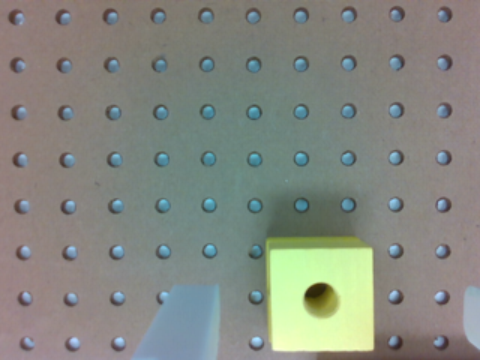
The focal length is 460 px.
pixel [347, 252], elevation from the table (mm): 31
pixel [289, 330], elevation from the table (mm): 31
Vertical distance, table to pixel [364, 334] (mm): 31
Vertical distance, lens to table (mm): 249
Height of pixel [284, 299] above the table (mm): 31
